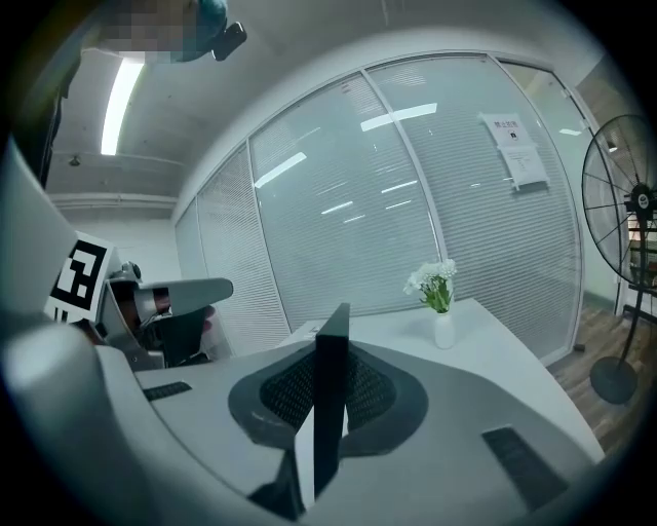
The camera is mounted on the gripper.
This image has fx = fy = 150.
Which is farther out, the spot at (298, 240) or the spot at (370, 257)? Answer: the spot at (298, 240)
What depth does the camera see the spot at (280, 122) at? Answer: approximately 941 millimeters
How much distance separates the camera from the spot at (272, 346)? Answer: approximately 1210 millimeters
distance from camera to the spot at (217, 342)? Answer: approximately 1678 millimeters
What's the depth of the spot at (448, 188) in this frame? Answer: approximately 624 millimeters
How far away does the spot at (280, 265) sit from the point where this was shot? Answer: approximately 1059 millimeters
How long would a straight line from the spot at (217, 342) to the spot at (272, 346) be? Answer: approximately 1161 millimeters
